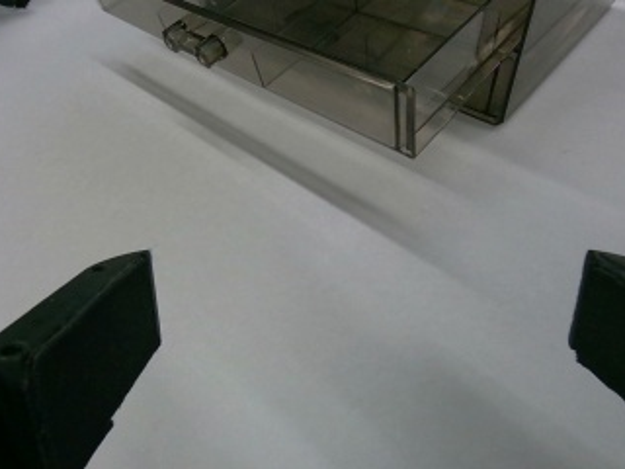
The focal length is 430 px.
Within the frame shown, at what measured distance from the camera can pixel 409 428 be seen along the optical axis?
0.411 feet

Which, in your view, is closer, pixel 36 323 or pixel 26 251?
pixel 36 323

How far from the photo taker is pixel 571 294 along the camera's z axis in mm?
143

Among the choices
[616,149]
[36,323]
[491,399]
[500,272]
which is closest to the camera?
[36,323]

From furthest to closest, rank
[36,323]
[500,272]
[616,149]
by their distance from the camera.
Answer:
[616,149] → [500,272] → [36,323]

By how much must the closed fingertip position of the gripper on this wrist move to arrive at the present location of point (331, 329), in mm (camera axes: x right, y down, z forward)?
(-5, 27, 36)

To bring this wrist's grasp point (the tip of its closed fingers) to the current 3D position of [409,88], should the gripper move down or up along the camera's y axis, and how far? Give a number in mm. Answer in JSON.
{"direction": "up", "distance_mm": 51}

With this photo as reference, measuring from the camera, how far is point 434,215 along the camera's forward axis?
172mm

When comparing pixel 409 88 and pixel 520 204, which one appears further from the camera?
pixel 520 204

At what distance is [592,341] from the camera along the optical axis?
8.3 cm

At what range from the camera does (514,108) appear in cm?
20.0

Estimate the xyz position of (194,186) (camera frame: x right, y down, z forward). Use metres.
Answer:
(-0.055, -0.023, 0.201)

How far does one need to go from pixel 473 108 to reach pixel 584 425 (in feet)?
0.464

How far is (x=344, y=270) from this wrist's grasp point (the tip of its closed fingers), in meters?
0.050

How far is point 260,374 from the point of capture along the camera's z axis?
0.466ft

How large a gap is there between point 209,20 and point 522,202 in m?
0.149

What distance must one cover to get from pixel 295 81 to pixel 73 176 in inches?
5.16

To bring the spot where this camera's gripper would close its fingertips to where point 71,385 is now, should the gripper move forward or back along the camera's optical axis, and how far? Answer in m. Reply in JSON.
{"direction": "back", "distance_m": 0.049}

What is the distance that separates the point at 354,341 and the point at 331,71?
0.093 meters

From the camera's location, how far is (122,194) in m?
0.205

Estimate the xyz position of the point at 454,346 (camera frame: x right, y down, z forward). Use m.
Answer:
(0.047, 0.037, 0.138)

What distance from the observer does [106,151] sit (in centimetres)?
22.8

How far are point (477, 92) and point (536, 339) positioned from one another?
116mm

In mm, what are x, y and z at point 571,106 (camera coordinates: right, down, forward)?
(125, -62, 200)

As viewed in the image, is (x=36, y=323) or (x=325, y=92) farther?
(x=325, y=92)

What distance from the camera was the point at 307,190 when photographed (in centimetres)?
19.0

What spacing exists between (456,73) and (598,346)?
0.104m
